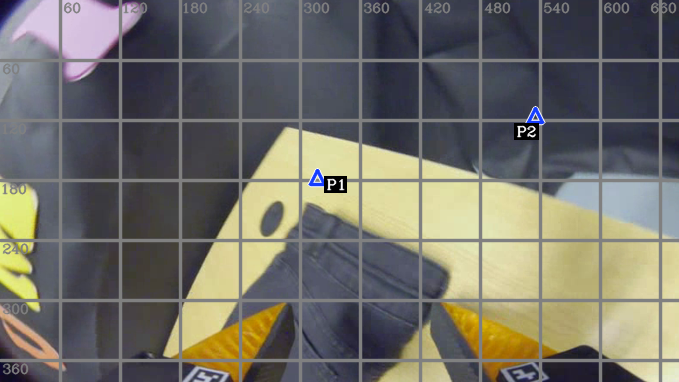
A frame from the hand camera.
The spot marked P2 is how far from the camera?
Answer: Around 590 millimetres.
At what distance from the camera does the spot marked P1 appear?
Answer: It's 310 millimetres away.
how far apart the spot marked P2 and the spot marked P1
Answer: About 662 millimetres apart.
